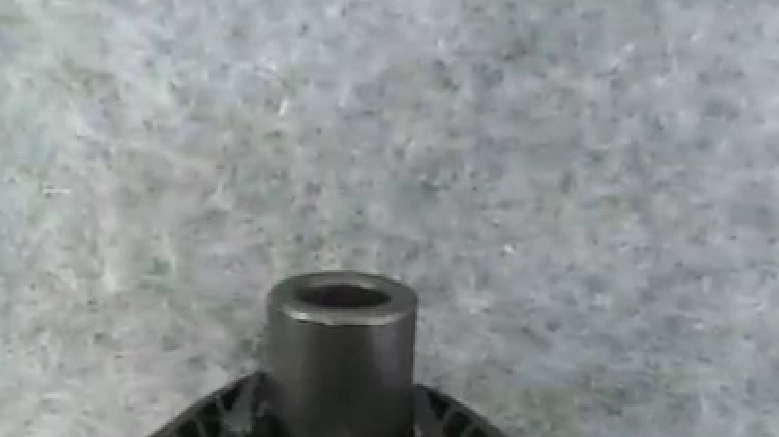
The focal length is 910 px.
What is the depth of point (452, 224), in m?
0.141
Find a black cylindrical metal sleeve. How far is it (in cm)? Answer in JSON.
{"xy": [340, 330], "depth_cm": 11.4}
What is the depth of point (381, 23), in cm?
14.3
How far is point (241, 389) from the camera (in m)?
0.126
